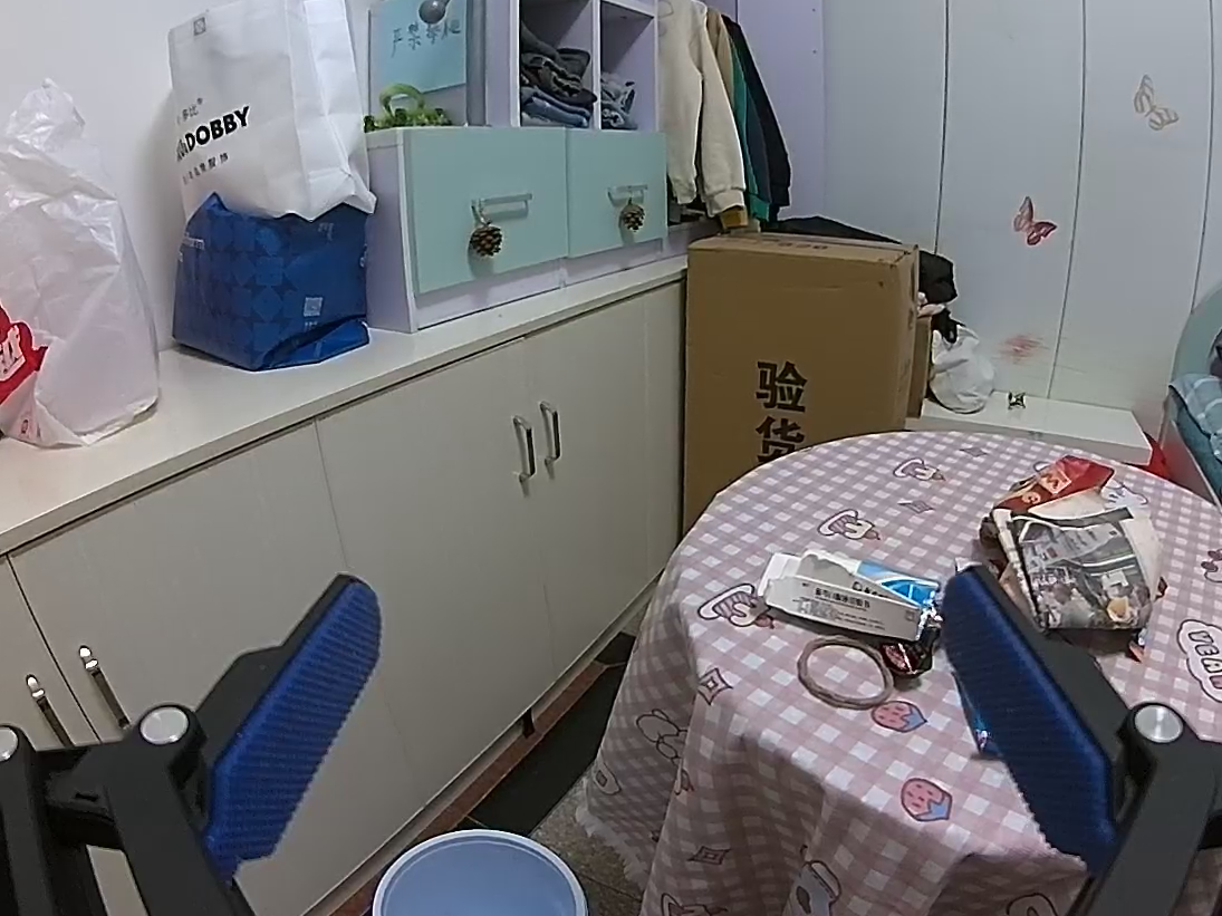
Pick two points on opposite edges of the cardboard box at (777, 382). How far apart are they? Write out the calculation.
True size ≈ 47.4 cm
Endpoints: (686, 381), (911, 384)
Size in pixels = sqrt((911 - 686)^2 + (384 - 381)^2) = 225 px
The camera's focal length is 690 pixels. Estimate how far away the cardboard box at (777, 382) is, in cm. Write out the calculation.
Depth = focal length * true size / size in pixels = 690 * 47.4 / 225 = 145.4 cm
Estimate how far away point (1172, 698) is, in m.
0.318
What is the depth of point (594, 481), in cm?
124.8
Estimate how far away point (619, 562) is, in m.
1.380
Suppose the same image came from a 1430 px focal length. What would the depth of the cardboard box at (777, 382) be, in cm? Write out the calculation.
Depth = focal length * true size / size in pixels = 1430 * 47.4 / 225 = 301.3 cm
